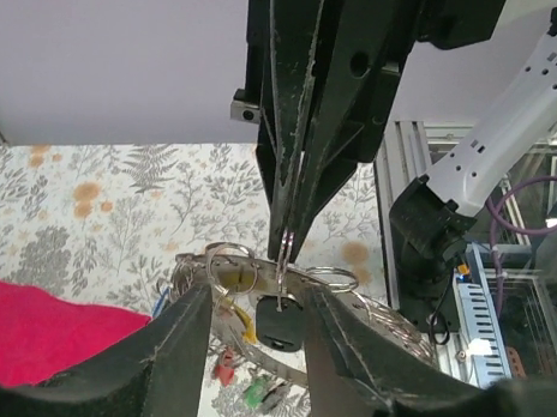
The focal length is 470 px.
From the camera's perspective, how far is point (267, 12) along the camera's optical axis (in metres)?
0.201

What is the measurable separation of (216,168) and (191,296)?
681 millimetres

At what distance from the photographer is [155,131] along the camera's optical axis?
889 millimetres

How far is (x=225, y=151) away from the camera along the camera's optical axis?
2.708 feet

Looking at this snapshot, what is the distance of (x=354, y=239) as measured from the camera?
2.251 ft

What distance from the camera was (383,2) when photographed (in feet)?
0.576

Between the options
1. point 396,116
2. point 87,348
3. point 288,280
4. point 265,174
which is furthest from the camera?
point 396,116

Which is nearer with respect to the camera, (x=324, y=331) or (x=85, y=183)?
(x=324, y=331)

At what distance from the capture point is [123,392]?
0.063m

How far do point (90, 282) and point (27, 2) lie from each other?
0.440m

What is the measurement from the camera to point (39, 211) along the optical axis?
75.0 cm

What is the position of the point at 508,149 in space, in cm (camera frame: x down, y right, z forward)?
(-6.1, 23.7, 48.9)

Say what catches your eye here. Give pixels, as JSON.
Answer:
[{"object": "keyring", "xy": [269, 362]}]

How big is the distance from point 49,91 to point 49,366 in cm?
50.5

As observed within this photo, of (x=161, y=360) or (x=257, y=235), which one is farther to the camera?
(x=257, y=235)

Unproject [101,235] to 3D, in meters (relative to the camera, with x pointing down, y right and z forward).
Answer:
(0.042, -0.273, 0.710)

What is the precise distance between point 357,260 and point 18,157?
63.7 cm

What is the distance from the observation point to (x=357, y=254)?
0.668 m
